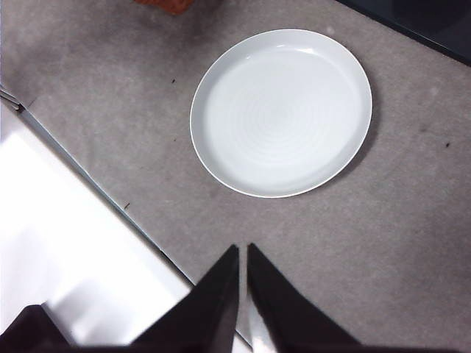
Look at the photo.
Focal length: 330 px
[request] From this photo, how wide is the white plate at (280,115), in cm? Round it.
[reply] about 19 cm
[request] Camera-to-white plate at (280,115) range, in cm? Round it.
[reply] about 35 cm
